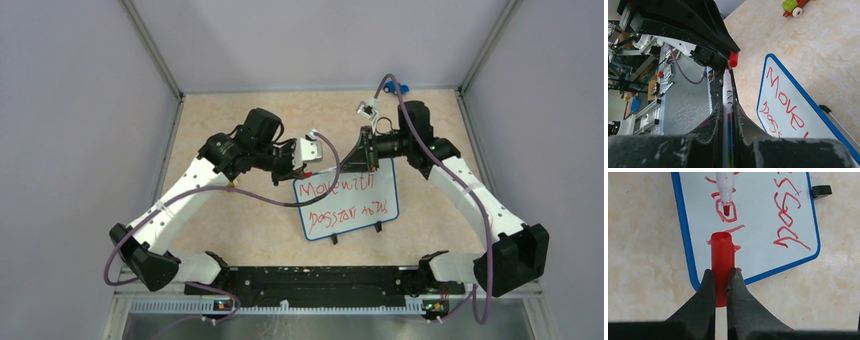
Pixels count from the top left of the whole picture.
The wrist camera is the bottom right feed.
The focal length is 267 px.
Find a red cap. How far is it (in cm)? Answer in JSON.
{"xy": [721, 255], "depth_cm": 13.8}
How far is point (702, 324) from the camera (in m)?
0.075
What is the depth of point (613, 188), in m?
0.418
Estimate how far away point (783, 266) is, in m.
0.301
